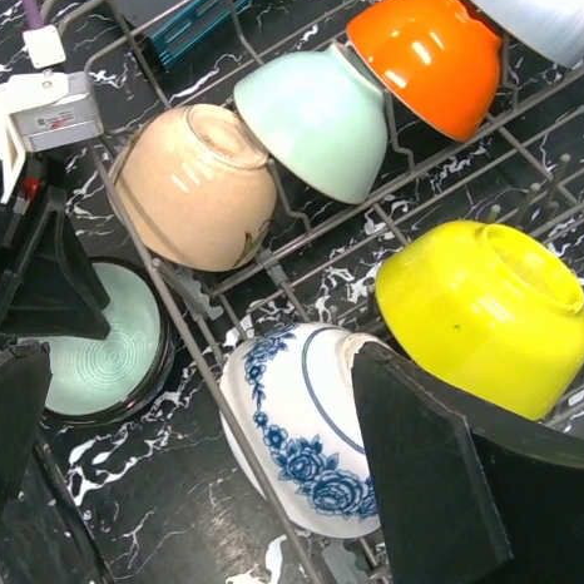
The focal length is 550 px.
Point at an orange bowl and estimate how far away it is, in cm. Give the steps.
Position in the image: (425, 44)
Edge pixels: (395, 95), (472, 13)
Apparent span = √((472 - 395)² + (95 - 13)²) = 112 px
Real span ≈ 7.2 cm
Distance from the camera = focal length · real span / apparent span = 550 · 7.2 / 112 = 35.4 cm
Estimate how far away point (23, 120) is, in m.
0.27
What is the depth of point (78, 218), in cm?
50.2
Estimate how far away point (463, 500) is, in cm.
8.3
